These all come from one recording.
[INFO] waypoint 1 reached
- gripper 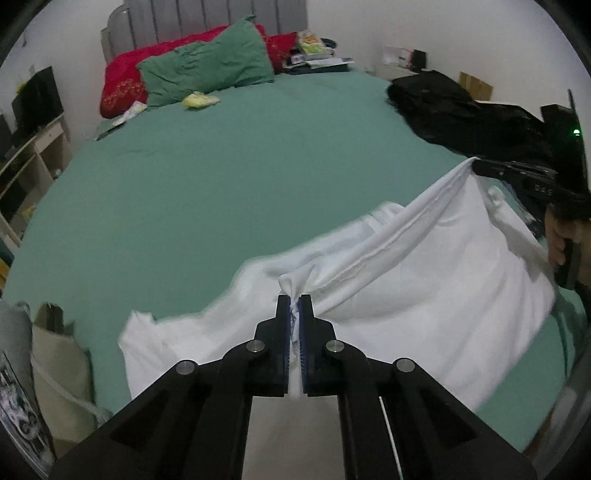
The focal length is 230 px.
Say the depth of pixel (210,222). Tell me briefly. Pixel (210,222) lies at roughly 27.1 cm from the camera.
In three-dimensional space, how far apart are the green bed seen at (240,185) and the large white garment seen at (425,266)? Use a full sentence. Measured point to point, the green bed seen at (240,185) and the large white garment seen at (425,266) are 25.9 cm apart.
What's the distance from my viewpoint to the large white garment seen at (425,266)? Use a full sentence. In this image, the depth of the large white garment seen at (425,266) is roughly 19.4 cm.
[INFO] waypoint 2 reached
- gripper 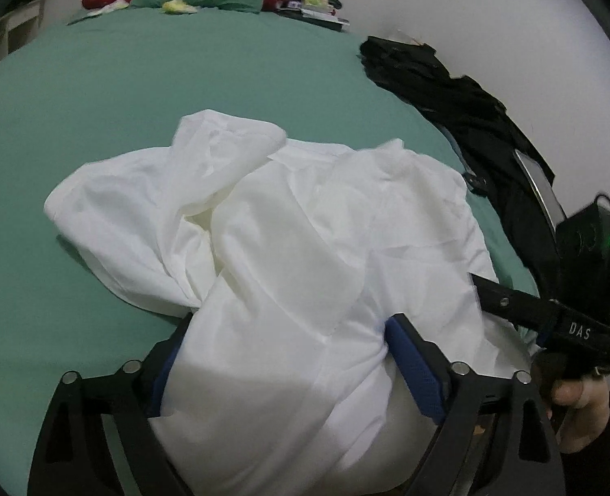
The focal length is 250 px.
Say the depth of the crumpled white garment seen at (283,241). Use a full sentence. The estimated depth of the crumpled white garment seen at (283,241) from the camera is 10.7 cm.
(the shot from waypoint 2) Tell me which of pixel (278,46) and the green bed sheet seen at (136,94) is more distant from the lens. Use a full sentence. Between pixel (278,46) and the green bed sheet seen at (136,94), the more distant from the lens is pixel (278,46).
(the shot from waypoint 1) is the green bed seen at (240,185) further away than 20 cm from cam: Yep
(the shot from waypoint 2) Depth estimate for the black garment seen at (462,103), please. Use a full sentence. Along the camera's viewing axis, the black garment seen at (462,103) is 36.8 cm out.
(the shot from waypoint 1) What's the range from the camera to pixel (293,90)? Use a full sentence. From where the picture was taken, pixel (293,90) is about 65.0 cm away.
